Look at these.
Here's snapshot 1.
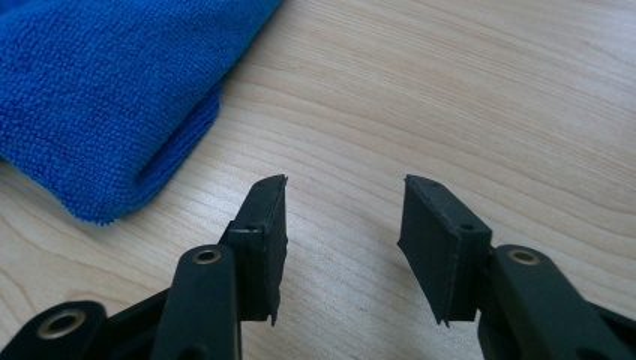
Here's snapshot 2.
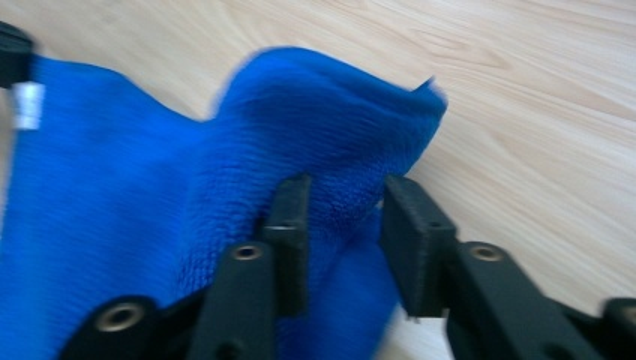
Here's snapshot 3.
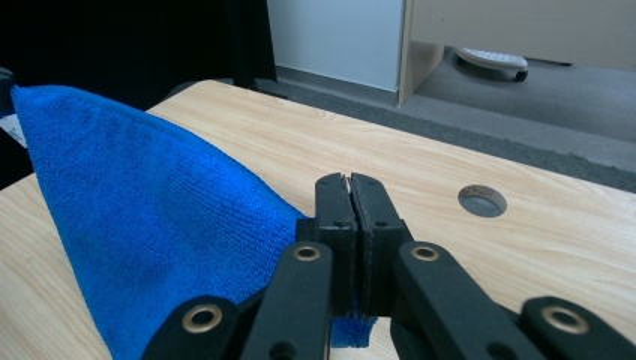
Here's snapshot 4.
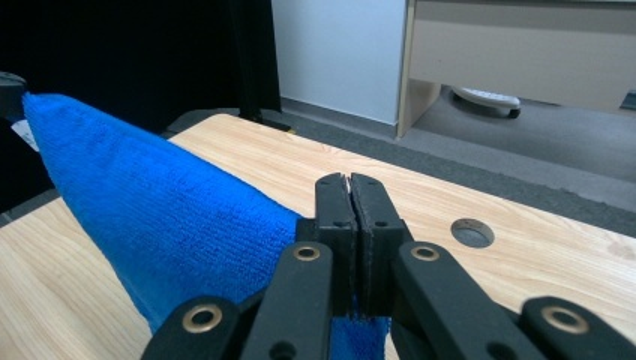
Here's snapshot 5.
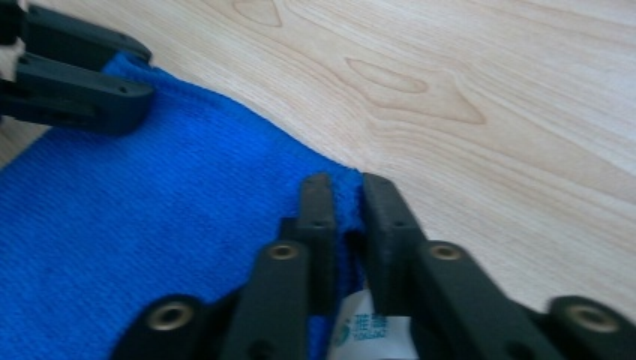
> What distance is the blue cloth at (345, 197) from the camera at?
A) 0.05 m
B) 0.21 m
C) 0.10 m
C)
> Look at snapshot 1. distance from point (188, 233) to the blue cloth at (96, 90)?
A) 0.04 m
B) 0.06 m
B)
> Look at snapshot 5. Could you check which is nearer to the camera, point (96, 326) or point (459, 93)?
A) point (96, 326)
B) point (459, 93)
A)
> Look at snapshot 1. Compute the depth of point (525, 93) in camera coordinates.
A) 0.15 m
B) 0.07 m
A)
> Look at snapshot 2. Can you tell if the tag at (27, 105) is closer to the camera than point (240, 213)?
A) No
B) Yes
A)
